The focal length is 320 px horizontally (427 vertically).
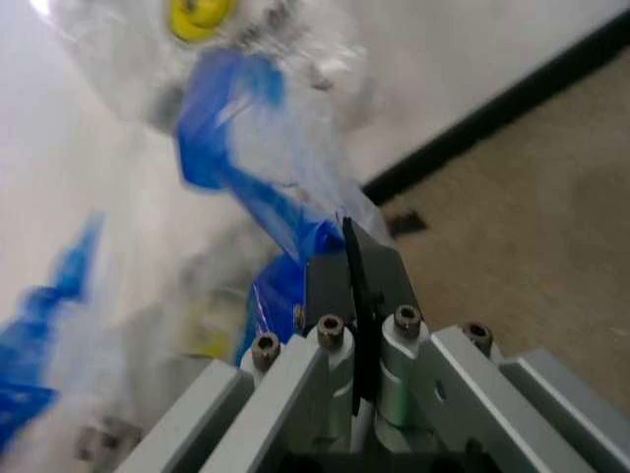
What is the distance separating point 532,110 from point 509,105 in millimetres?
37

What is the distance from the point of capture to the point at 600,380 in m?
0.314

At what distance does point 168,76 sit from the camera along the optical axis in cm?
40.4

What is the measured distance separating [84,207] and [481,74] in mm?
673

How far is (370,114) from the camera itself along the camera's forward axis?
1.660ft

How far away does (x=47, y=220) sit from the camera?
554mm

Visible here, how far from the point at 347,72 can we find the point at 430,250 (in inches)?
10.03

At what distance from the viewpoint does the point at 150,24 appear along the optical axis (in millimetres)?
377

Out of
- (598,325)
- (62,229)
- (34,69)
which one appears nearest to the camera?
(598,325)

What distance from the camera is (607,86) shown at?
0.467m

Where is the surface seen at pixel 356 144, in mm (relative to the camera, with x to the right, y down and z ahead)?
(74, -118, 531)

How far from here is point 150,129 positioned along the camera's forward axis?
0.432 m

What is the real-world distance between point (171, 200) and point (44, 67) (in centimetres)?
21.0

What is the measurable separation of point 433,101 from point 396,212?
0.483ft

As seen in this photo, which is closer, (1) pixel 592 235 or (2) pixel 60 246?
(1) pixel 592 235

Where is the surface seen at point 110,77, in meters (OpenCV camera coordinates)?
(-0.253, -0.152, 0.398)

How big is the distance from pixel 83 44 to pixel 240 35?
7.49 inches

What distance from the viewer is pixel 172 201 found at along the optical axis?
54.8 centimetres

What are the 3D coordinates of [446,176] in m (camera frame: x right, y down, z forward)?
(0.227, -0.079, 0.540)

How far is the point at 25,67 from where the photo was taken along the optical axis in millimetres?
430

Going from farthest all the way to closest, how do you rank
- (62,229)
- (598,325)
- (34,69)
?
(62,229) → (34,69) → (598,325)

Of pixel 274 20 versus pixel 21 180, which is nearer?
pixel 274 20
